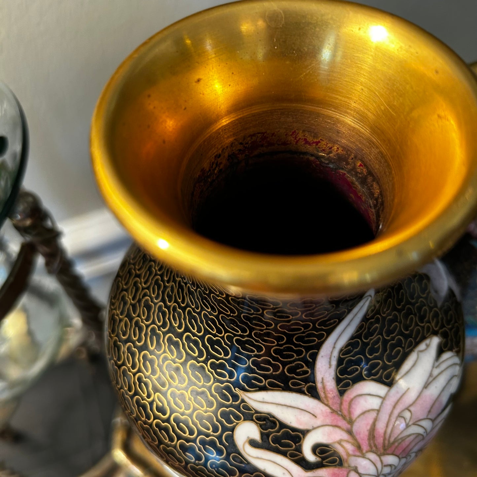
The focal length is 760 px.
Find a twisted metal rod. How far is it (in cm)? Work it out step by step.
Pixel: (54, 256)
Endpoints: (19, 194), (100, 335)
Size in the image = sqrt((100 - 19)^2 + (335 - 194)^2) = 163 px
Real size: about 9.0 cm
Distance from the camera = focal length * real size / size in the image = 760 * 9.0 / 163 = 42.0 cm
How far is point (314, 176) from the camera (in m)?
0.350
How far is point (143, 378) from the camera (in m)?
0.324
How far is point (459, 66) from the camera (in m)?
0.288
